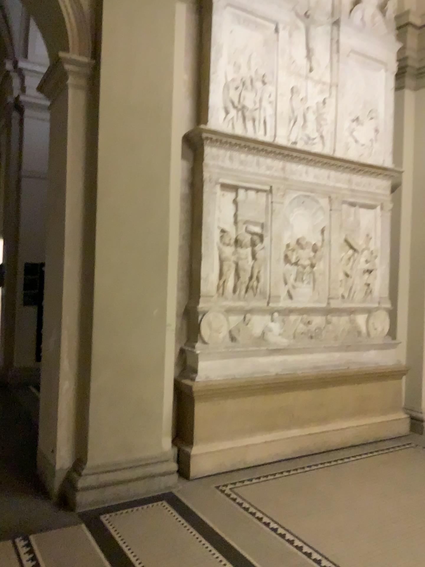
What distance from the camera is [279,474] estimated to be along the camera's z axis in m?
3.97

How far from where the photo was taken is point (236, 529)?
304cm

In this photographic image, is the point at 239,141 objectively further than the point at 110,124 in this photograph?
Yes

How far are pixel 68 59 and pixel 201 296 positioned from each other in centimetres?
213

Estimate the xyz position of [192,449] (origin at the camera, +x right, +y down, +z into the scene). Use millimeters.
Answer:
(-155, 1408, 3869)

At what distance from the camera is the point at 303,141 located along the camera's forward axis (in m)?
4.66

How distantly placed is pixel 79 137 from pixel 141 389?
77.0 inches

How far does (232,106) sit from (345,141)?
1.43m

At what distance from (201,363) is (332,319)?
63.8 inches

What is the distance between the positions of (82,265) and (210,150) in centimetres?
152

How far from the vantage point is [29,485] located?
3.63 m

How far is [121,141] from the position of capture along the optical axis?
137 inches

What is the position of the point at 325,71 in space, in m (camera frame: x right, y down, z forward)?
(1.17, -2.12, 4.87)

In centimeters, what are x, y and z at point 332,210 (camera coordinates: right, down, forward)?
(126, -70, 495)

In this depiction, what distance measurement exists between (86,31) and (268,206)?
2110 millimetres

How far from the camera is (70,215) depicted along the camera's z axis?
3.58 meters

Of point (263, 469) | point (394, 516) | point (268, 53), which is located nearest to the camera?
point (394, 516)

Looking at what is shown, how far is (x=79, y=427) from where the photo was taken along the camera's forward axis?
3486 mm

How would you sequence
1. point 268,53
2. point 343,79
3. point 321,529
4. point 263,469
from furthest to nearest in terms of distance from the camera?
1. point 343,79
2. point 268,53
3. point 263,469
4. point 321,529

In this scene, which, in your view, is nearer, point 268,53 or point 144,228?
point 144,228

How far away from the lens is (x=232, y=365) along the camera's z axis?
13.6ft

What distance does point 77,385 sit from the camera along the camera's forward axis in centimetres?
353

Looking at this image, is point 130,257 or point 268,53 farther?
point 268,53
